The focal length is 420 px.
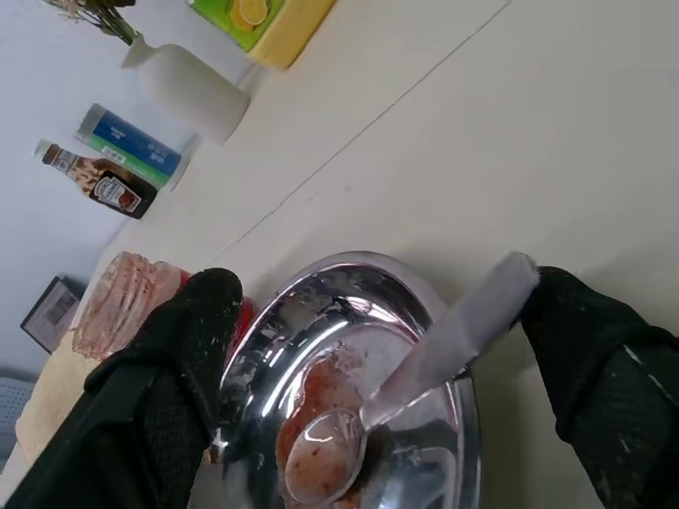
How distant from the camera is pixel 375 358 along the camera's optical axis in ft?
0.529

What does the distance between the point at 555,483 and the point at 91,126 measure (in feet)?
2.156

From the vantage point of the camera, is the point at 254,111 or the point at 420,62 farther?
the point at 254,111

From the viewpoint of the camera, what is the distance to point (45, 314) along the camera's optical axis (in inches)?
43.08

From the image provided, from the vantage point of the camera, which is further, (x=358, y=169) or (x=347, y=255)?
(x=358, y=169)

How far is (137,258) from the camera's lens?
8.45 inches

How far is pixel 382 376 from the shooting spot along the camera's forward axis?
0.155 metres

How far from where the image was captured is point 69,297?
1026mm

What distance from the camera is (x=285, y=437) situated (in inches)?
7.14

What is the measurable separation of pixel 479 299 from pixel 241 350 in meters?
0.141

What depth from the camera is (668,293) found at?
0.326 ft

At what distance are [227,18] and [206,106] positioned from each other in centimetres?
11.0

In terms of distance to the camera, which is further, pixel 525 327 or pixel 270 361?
pixel 270 361

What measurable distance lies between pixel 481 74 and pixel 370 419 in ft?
0.529

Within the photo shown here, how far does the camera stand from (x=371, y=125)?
9.97 inches

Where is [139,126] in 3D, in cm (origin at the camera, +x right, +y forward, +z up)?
(-32.5, 69.4, 21.5)

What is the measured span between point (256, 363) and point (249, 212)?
169mm

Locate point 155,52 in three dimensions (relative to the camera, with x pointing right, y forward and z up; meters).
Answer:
(-0.201, 0.466, 0.229)

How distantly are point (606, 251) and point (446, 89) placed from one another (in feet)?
0.425

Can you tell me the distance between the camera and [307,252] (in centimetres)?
24.2

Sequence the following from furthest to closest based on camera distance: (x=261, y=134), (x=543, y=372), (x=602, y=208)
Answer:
(x=261, y=134) > (x=602, y=208) > (x=543, y=372)

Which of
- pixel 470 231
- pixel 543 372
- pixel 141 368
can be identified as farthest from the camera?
pixel 470 231

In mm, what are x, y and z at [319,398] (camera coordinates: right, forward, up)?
(-6, 176, -60)
